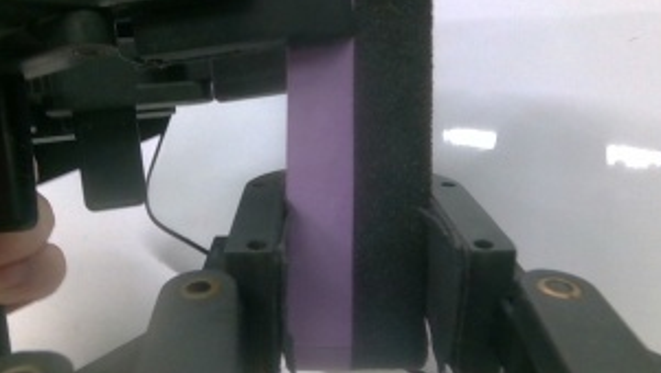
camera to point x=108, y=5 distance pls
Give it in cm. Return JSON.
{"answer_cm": 7.8}
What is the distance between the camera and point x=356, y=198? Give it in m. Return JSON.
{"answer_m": 0.089}
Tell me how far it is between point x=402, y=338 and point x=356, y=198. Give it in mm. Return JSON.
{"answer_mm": 28}
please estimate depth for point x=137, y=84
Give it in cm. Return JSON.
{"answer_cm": 13.6}
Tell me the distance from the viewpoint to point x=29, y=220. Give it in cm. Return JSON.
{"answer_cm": 9.3}
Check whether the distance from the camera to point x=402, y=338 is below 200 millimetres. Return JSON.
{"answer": true}
